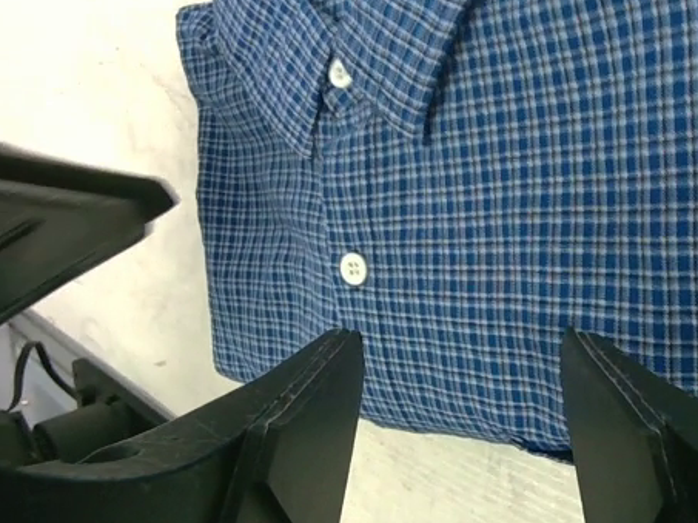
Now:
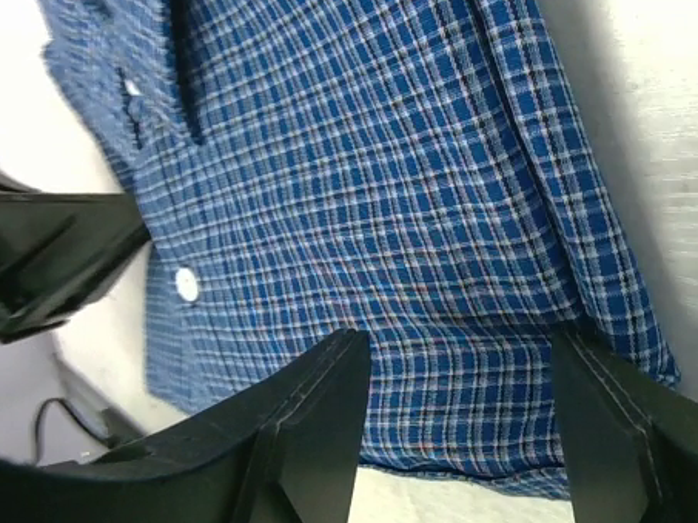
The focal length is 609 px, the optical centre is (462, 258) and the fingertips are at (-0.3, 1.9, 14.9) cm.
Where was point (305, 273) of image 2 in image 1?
[503, 277]
